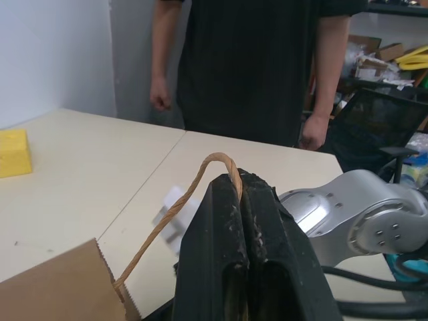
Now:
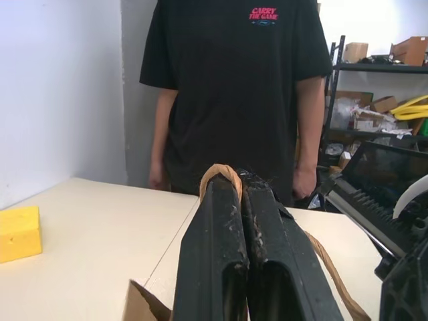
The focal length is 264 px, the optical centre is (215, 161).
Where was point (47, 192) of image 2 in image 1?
[35, 120]
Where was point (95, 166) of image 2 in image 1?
[84, 98]
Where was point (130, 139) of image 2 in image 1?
[119, 72]
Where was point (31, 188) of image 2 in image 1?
[18, 115]
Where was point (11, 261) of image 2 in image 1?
[3, 178]
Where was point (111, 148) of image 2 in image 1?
[100, 81]
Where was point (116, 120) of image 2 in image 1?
[104, 50]
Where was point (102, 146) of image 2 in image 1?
[90, 77]
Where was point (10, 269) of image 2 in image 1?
[2, 185]
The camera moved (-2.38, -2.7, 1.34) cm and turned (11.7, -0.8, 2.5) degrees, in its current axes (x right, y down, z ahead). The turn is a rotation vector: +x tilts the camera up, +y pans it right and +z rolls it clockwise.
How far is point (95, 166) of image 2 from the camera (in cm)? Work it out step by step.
Match in image 1: (84, 98)
Lens distortion: small
Without the rotation = (84, 98) rotated by (-11.7, 0.8, -2.5) degrees = (90, 159)
Parallax in y = 159 - 166 = -7 px, too small to triangulate
Estimated depth ≈ 87.1 cm
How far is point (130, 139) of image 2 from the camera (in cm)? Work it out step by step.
Match in image 1: (119, 72)
Lens distortion: small
Without the rotation = (119, 72) rotated by (-11.7, 0.8, -2.5) degrees = (125, 133)
Parallax in y = 133 - 139 = -6 px, too small to triangulate
Estimated depth ≈ 105.2 cm
